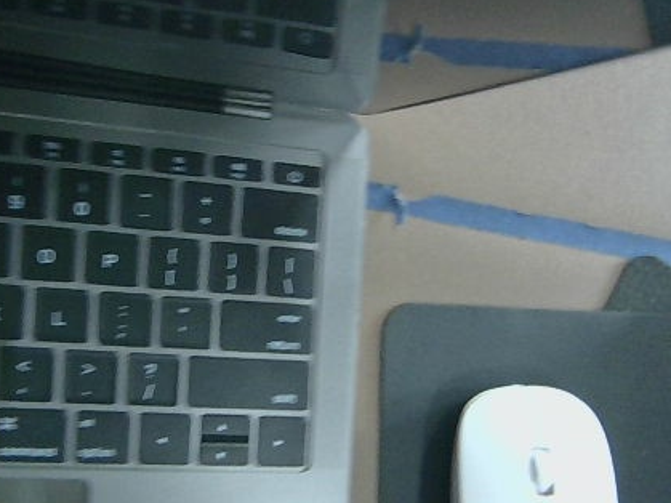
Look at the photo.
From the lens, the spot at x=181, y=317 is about 24.3 centimetres away.
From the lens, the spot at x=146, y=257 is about 24.1 centimetres away.
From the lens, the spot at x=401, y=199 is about 26.7 centimetres away.
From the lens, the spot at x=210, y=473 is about 24.7 centimetres away.
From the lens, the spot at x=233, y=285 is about 24.8 centimetres away.
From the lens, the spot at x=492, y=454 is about 27.2 centimetres away.
